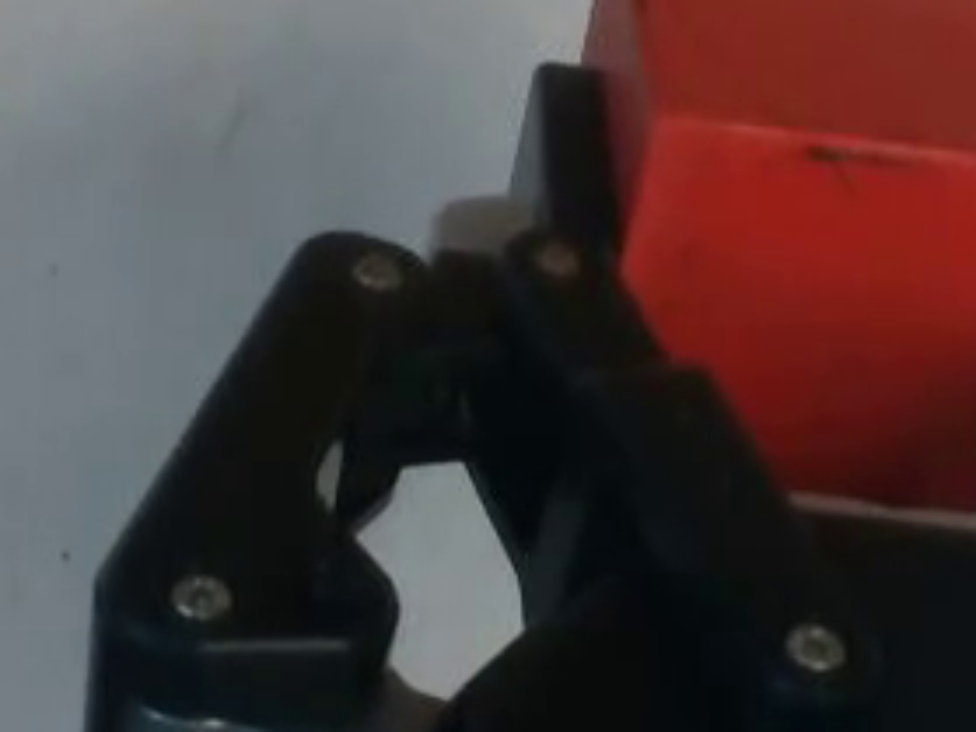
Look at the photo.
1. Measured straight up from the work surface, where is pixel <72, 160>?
Its height is 0 mm.
